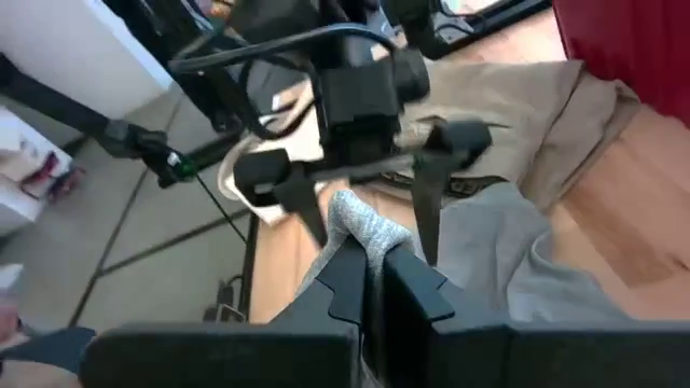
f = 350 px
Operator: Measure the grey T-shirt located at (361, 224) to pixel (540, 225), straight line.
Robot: 12.2 inches
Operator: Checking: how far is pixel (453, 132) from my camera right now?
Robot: 9.8 inches
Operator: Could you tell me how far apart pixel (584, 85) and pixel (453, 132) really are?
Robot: 12.0 inches
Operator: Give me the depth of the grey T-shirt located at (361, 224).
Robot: 3.9 inches
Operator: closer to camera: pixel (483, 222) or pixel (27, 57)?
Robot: pixel (483, 222)
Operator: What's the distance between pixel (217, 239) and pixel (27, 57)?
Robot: 140.7 inches
